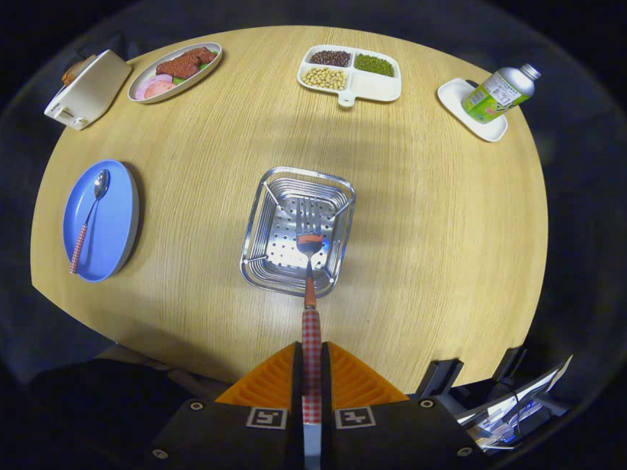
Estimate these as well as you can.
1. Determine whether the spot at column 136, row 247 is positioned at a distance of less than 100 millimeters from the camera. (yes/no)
No
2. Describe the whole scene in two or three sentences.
A gripper with orange fingers holds a fork with a checkered handle over a rectangular basket on a light wood-look table. Around the basket are a blue plate with a spoon, a white toaster, an oval dish of food, a divided dish holding beans, and a green and silver bottle on a small white dish. The area beyond the table is dark.
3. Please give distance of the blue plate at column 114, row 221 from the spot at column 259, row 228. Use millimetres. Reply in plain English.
Around 234 millimeters, point to point.
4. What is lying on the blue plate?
A spoon with a red-and-white checkered handle is lying on the blue plate.
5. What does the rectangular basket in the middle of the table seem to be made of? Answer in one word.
Metal
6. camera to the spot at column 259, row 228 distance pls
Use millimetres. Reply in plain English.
Its depth is about 265 millimeters.
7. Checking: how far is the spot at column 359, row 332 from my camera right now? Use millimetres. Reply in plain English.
It's 268 millimeters away.
